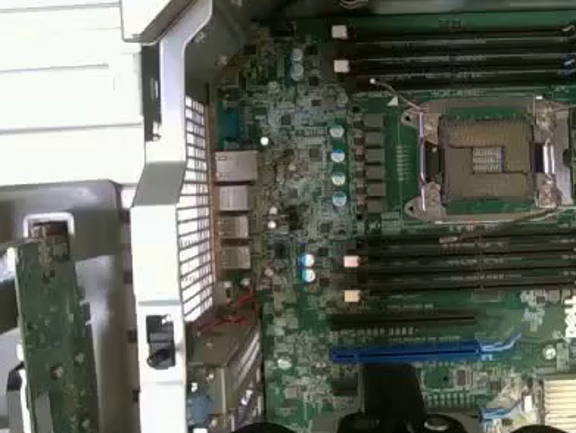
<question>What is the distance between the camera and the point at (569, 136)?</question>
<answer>33 cm</answer>
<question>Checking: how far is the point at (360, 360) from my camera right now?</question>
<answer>35 cm</answer>
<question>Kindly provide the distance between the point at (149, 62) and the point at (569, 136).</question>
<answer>25 cm</answer>
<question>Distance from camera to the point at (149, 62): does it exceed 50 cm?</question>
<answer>no</answer>
